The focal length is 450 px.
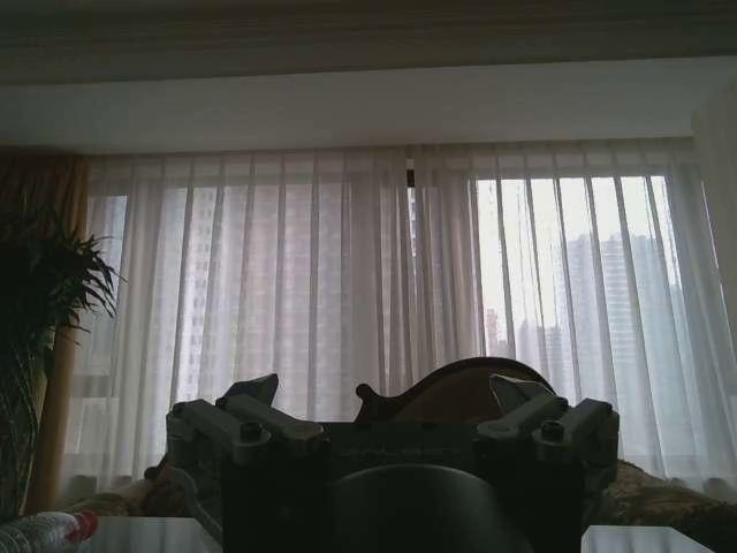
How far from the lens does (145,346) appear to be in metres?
2.556

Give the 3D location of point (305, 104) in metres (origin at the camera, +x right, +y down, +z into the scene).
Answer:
(-0.273, -0.825, 2.104)

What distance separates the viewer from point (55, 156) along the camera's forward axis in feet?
8.724

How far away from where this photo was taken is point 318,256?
2606 mm

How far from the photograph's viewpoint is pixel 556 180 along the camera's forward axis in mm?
2643

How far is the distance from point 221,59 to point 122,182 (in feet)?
4.302

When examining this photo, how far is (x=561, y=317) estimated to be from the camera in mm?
2478

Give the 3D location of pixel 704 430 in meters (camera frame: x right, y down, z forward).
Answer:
(1.753, 0.774, 2.304)

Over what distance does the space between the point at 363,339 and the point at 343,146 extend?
1103 mm

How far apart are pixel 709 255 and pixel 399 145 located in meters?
1.860

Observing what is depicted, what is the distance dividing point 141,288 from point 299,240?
0.978 m

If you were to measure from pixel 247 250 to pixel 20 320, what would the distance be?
1.136m

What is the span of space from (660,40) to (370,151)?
149.6 cm

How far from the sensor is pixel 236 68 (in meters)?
1.874

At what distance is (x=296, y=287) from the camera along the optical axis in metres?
2.572

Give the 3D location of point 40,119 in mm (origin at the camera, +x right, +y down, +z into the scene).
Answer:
(-1606, -801, 2214)

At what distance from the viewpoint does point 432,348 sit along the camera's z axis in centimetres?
246.8

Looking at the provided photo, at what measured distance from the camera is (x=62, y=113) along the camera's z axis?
2.153 meters
